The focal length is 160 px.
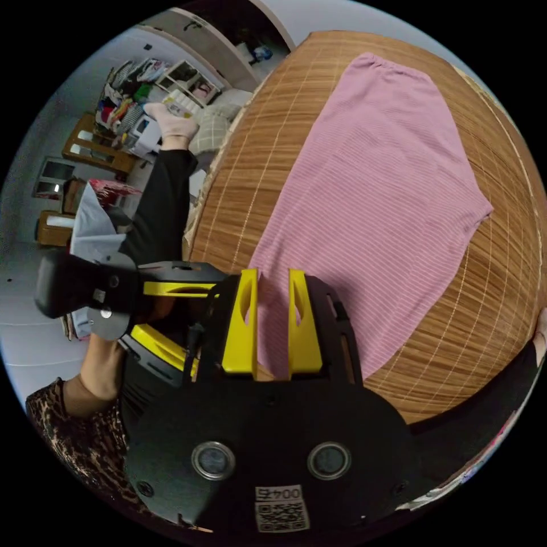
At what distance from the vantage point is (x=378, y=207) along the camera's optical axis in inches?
6.41

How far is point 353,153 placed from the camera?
17.0 centimetres

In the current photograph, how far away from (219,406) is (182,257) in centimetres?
36.0

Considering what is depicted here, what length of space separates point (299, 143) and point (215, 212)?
0.202 m

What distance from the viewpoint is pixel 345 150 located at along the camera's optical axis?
174 mm

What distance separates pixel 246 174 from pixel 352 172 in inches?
7.35

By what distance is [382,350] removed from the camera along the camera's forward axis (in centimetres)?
16.2

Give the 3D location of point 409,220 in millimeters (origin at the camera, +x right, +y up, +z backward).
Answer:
(163, 68, -144)

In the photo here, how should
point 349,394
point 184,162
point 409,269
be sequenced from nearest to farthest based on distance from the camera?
point 349,394, point 409,269, point 184,162

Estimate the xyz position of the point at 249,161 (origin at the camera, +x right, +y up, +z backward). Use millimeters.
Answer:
(-49, 222, -257)

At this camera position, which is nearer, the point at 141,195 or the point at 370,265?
the point at 370,265

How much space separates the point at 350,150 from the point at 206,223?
28.5 centimetres

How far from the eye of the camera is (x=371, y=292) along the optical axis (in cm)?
17.1

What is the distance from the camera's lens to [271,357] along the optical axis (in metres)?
0.225

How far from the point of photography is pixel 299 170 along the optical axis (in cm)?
20.2

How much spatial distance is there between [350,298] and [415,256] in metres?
0.101

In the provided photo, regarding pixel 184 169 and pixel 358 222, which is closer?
pixel 358 222

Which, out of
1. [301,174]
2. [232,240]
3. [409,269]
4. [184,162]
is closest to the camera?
[409,269]

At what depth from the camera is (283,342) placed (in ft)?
0.714

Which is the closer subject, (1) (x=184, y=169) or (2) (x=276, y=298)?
(2) (x=276, y=298)

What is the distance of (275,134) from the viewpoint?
236 mm

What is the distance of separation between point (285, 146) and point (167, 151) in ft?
1.362

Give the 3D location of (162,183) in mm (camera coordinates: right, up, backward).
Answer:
(-317, 265, -335)
